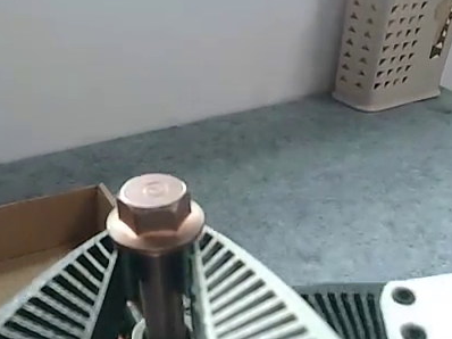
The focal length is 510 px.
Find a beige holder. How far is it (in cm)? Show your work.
Location: (400, 27)
Endpoints: (343, 31), (449, 46)
Apparent size = sqrt((449 - 343)**2 + (46 - 31)**2) = 107 px
True size ~ 13.7 cm
Distance = focal length * true size / apparent size = 510 * 13.7 / 107 = 65.3 cm
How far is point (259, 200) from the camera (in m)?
0.455
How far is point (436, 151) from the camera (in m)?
0.551
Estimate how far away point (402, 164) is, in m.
0.523
